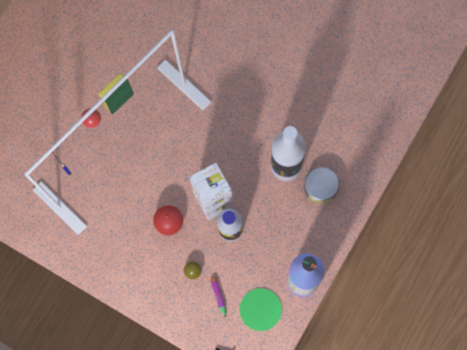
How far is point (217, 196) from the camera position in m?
2.243

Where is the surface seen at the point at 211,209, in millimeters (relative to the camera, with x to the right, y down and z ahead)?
(-50, 80, 2341)

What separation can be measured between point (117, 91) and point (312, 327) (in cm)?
116.8

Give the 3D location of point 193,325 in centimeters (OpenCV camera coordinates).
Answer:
(-9.5, 35.5, 238.3)

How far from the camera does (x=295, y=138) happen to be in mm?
2174

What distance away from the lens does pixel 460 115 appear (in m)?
3.151

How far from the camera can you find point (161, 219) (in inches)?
93.56

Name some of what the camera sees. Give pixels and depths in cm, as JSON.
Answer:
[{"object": "bottle", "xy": [287, 154], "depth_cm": 225.1}, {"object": "ball", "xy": [92, 119], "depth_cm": 213.2}]

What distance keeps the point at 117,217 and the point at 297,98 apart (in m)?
0.531

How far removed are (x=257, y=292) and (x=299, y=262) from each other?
240 mm

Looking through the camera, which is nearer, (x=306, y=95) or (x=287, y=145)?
(x=287, y=145)

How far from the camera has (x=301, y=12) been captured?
2.555 meters

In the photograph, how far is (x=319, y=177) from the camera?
2421 millimetres

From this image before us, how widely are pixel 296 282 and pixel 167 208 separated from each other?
1.240ft

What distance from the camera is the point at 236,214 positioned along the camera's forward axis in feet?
7.585

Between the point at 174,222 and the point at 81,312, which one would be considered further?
the point at 81,312

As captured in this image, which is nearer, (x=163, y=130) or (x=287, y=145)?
(x=287, y=145)

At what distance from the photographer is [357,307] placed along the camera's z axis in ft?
9.921
